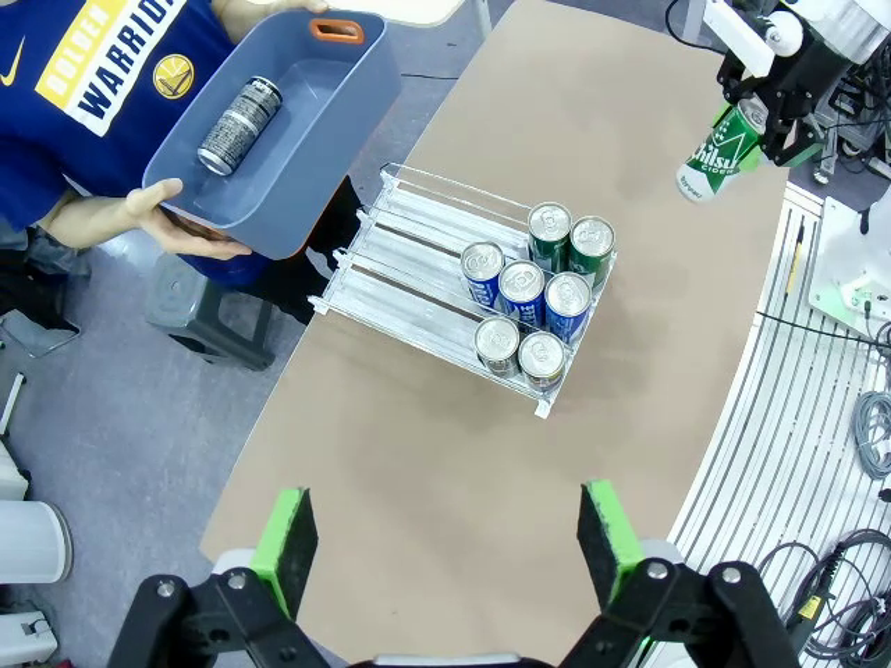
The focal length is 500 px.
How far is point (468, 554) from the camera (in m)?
0.621
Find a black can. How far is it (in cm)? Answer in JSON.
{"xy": [252, 110], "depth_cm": 53.6}
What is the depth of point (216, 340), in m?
1.483
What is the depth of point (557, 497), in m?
0.619
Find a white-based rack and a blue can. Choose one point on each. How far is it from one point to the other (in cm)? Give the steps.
White-based rack: pixel (397, 281), depth ≈ 73.2 cm
Blue can: pixel (521, 284), depth ≈ 55.1 cm
Gap across the image ≈ 15.7 cm
Depth gap = 73.2 - 55.1 = 18.1 cm
Total distance = sqrt(gap across the image^2 + depth gap^2) = sqrt(15.7^2 + 18.1^2) = 24.0 cm
